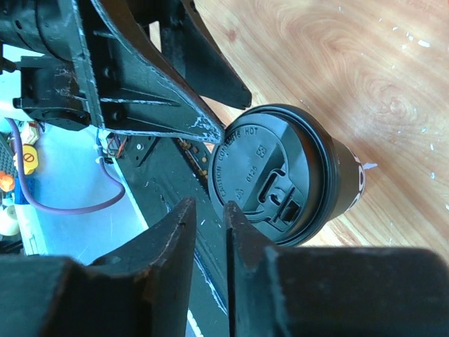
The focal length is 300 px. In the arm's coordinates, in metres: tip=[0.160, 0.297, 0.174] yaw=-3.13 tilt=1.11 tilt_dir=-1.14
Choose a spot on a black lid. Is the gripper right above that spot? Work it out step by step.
Black lid: pixel (272, 171)
Going straight down, the gripper lands at: (255, 201)
Offset right in the image ~ 0.013 m
Offset up in the image ~ 0.017 m
Image right, in the arm's axes = (cos(yaw), sin(yaw)) = (cos(-3.13), sin(-3.13)) = (-1.000, -0.012)
Image up, in the arm's axes = (-sin(yaw), cos(yaw)) = (0.012, -1.000)
Move = offset right * image right + offset up * image up = 0.013 * (-1.000, -0.012) + 0.017 * (0.012, -1.000) = (-0.013, -0.017) m
New position = tip + move = (0.160, 0.297) + (-0.013, -0.017) = (0.147, 0.280) m
Length of the move = sqrt((-0.013)**2 + (-0.017)**2) = 0.021 m
Lined up (within 0.02 m)? 0.021 >= 0.02, so no
